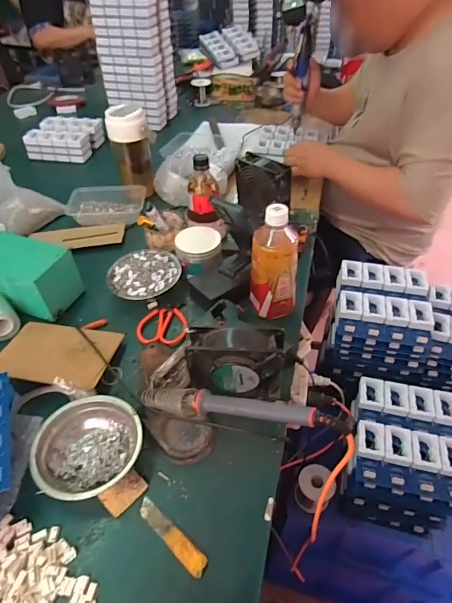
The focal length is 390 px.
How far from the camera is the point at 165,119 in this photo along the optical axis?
1.329m

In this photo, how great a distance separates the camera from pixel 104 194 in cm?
94.2

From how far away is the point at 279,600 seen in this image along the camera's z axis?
1038mm

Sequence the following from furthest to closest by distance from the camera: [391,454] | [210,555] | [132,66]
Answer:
1. [132,66]
2. [391,454]
3. [210,555]

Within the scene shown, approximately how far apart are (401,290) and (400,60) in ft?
1.597

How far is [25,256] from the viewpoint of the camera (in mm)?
638

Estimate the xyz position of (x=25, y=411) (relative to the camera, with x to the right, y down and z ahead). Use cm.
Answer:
(-28.1, 15.6, 53.3)

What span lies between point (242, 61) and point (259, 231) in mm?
1256

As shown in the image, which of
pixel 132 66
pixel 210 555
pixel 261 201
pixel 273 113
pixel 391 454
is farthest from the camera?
pixel 273 113

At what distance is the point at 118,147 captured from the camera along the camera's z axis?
916 millimetres

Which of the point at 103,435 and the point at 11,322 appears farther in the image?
the point at 11,322

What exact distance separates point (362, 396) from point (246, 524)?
1.135ft

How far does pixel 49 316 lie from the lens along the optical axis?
2.175 ft

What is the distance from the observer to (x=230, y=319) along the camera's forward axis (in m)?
0.612

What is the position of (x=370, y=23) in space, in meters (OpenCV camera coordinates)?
(0.295, -0.562, 0.829)

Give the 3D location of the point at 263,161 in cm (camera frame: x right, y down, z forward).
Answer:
(8.0, -29.1, 83.9)

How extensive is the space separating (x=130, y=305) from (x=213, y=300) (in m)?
0.167

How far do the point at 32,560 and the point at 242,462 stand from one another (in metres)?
0.251

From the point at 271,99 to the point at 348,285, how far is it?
1001 mm

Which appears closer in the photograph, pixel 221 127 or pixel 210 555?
pixel 210 555

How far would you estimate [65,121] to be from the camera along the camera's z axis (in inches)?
47.88

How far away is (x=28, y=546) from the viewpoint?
16.02 inches

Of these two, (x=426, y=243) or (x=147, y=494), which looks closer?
(x=147, y=494)
